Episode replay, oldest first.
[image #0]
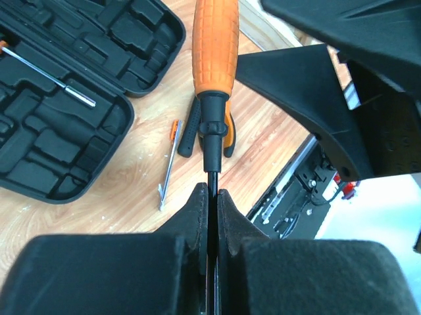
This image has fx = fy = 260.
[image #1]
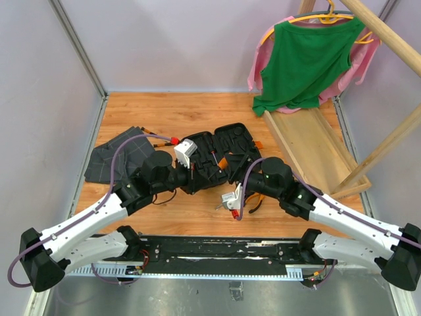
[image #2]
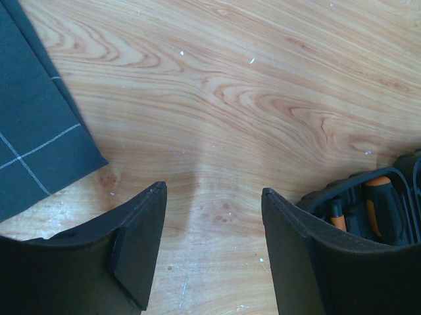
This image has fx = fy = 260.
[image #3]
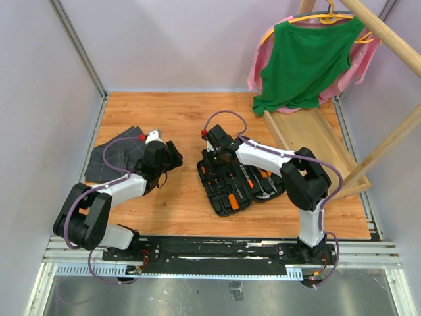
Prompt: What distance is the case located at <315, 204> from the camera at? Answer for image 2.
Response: around 20 centimetres

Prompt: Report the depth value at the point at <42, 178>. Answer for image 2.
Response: around 15 centimetres

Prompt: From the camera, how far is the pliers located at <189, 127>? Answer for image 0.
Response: around 36 centimetres

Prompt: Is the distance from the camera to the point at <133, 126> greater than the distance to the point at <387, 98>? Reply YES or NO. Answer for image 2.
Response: NO

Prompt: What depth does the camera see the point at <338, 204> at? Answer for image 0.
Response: around 50 centimetres

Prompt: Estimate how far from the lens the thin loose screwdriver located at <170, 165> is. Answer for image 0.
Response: around 34 centimetres

